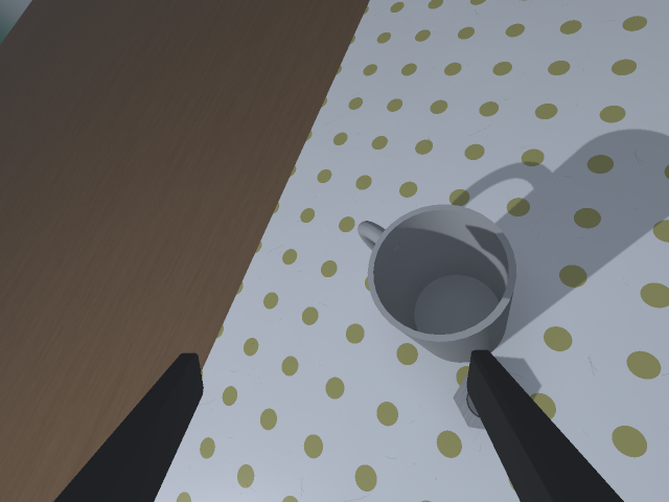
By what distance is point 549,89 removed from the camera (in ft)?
0.99

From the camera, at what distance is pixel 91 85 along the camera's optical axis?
2.16m

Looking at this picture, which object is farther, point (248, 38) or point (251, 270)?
point (248, 38)

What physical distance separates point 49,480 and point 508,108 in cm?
168.5

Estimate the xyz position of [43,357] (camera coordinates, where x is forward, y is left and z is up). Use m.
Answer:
(1.433, 1.181, -0.430)

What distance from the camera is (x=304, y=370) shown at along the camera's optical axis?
296 millimetres

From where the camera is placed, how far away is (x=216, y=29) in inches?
71.63

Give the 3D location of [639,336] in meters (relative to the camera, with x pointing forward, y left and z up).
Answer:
(0.220, -0.190, -0.053)

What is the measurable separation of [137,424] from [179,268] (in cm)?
133.3

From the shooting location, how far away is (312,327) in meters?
0.31

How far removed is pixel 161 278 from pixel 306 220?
1.17 meters

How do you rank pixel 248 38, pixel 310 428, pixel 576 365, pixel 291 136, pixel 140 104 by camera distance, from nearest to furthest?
pixel 576 365 < pixel 310 428 < pixel 291 136 < pixel 248 38 < pixel 140 104

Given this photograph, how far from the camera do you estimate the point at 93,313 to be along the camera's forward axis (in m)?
1.41

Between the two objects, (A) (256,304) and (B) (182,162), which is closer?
(A) (256,304)

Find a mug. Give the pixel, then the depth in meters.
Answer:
(442,278), 0.275 meters

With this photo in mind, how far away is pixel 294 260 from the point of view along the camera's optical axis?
339mm

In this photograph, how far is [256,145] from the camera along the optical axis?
138.9 cm

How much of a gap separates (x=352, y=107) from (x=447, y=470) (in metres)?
0.34
